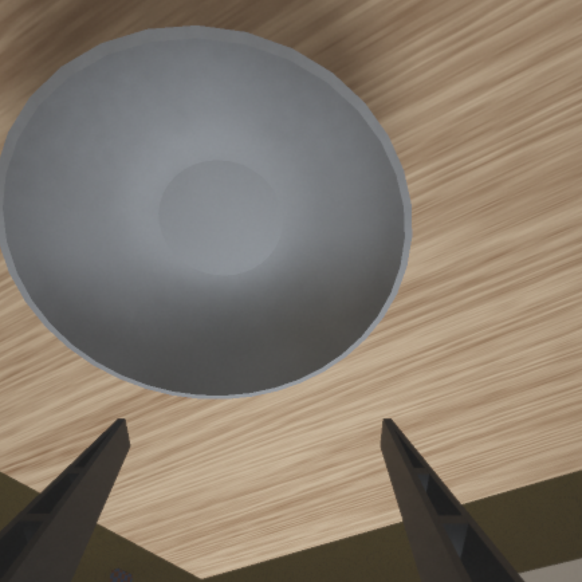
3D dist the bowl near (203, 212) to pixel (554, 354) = 27.9 centimetres.
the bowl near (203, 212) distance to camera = 17.7 centimetres.
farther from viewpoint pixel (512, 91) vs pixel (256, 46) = Pixel (512, 91).
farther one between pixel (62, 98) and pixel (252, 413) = Pixel (252, 413).
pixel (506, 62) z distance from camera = 15.9 centimetres.
